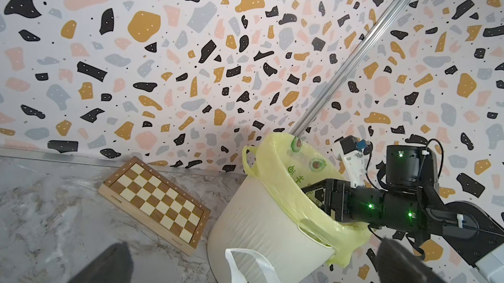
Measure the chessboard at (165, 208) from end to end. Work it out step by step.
Actual size: about 23.4 cm
Endpoints: (114, 172), (201, 234)
Apparent size = sqrt((201 - 114)^2 + (234 - 172)^2) = 107 px
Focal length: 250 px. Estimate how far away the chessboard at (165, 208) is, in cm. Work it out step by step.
Depth = focal length * actual size / apparent size = 250 * 23.4 / 107 = 54.7 cm
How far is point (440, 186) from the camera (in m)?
0.647
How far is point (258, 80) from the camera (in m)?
0.731
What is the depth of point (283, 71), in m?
0.756
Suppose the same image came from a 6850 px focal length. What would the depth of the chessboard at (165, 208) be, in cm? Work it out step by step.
Depth = focal length * actual size / apparent size = 6850 * 23.4 / 107 = 1498.0 cm
